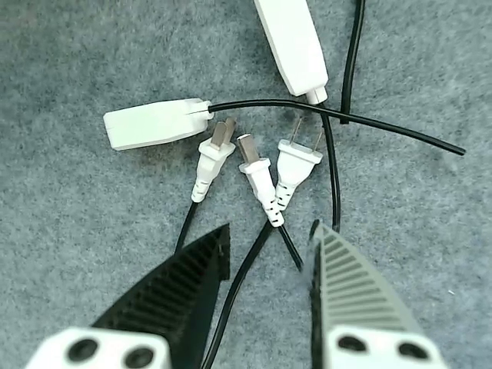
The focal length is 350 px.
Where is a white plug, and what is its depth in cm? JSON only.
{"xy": [163, 122], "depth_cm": 17.2}
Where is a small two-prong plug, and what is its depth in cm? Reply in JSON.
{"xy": [297, 159], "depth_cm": 18.1}
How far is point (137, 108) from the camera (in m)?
0.174
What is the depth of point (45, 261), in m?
0.252
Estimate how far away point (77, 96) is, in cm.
21.1
